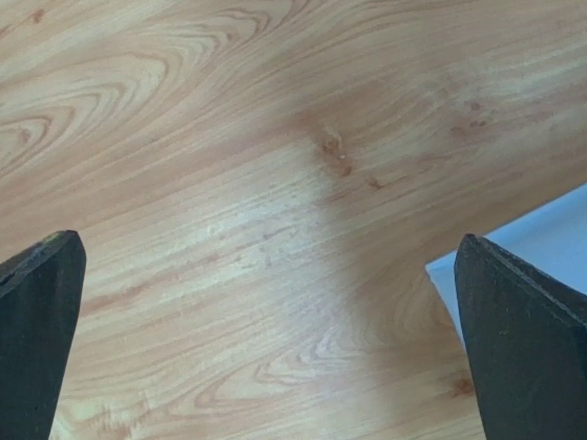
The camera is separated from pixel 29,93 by 17.1 inches.
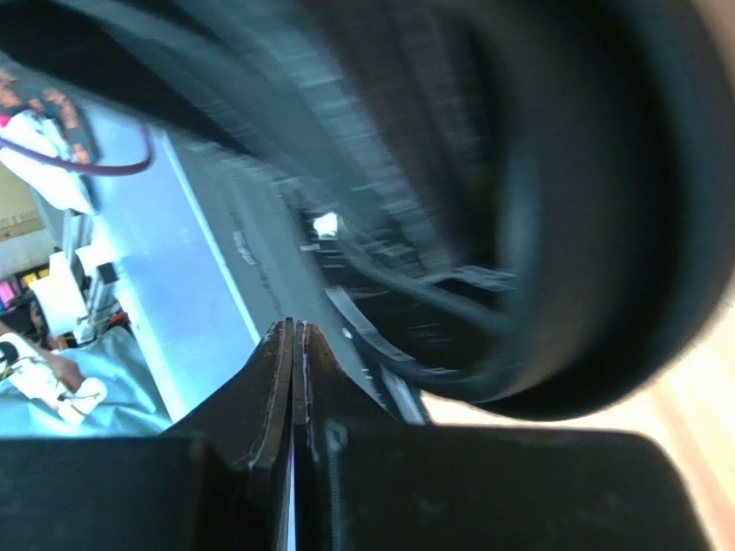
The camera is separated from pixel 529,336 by 3.1 inches.
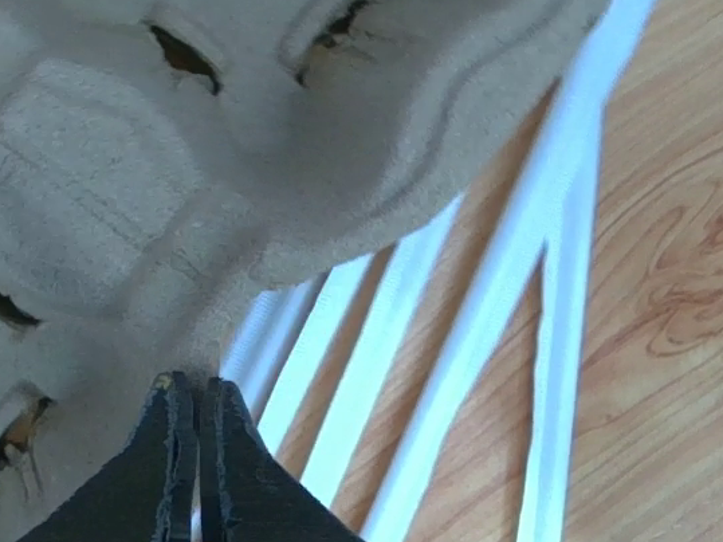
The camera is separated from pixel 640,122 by 8.9 inches.
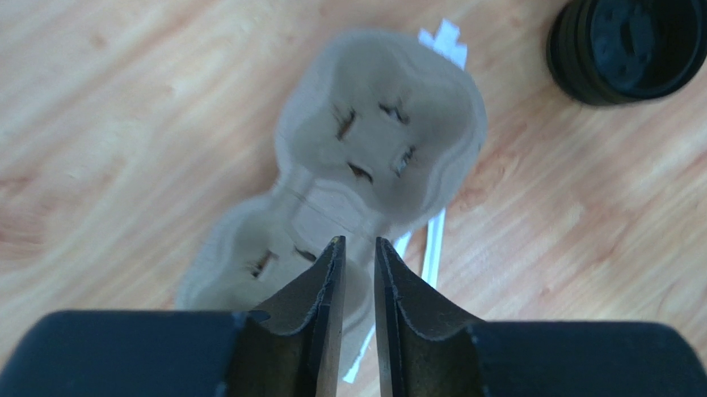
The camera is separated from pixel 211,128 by 10.1 inches.
